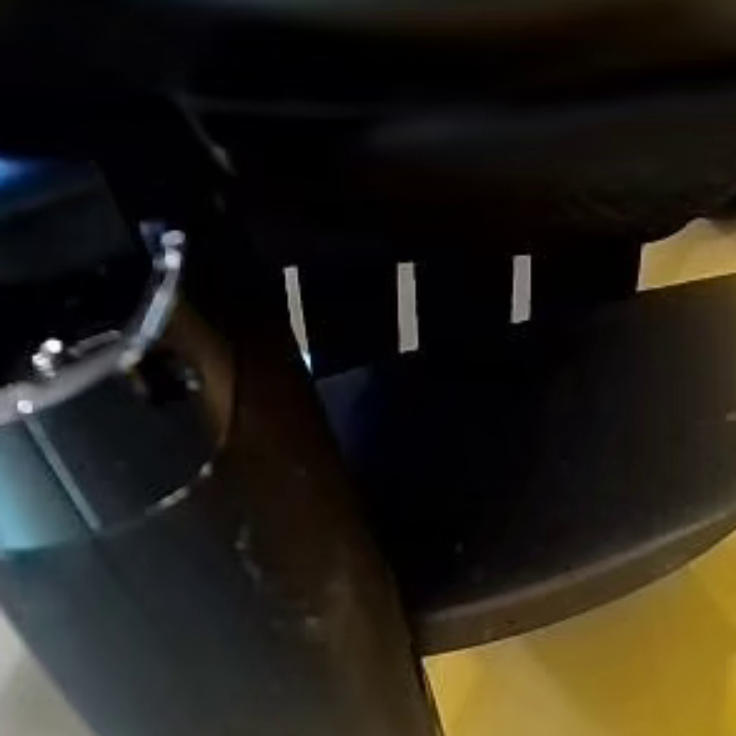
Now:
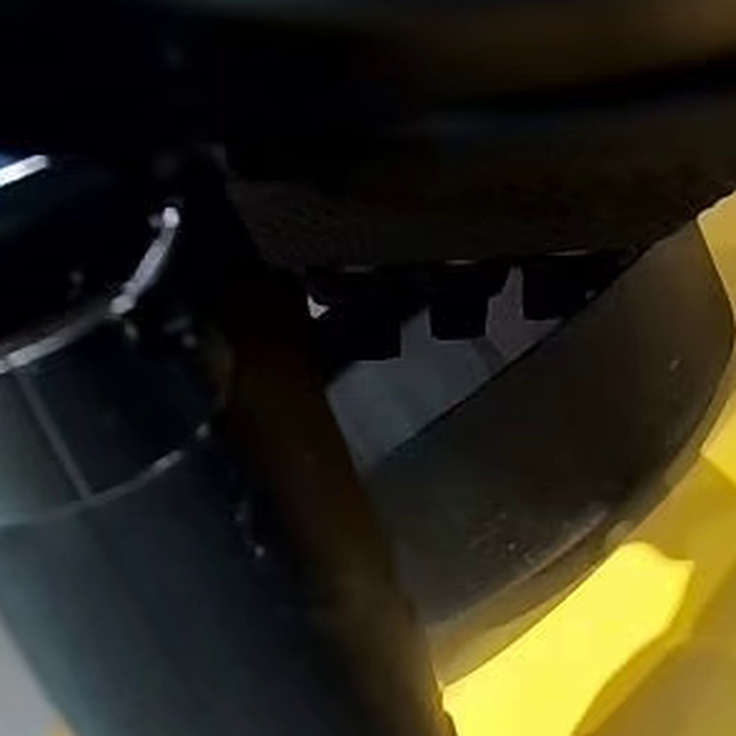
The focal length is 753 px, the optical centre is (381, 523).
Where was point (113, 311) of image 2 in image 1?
on the gripper
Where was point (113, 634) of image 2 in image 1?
on the gripper
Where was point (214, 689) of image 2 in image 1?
on the gripper
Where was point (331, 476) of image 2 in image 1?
on the gripper
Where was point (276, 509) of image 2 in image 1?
on the gripper
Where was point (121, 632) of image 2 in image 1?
on the gripper
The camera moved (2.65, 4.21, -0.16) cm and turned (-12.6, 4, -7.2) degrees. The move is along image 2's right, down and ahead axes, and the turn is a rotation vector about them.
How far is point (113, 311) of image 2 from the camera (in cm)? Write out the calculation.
Match in image 1: it moves with the camera, so can't triangulate
Depth by eye ≈ 5.2 cm
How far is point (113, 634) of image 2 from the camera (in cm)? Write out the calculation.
Match in image 1: it moves with the camera, so can't triangulate
Depth by eye ≈ 6.3 cm
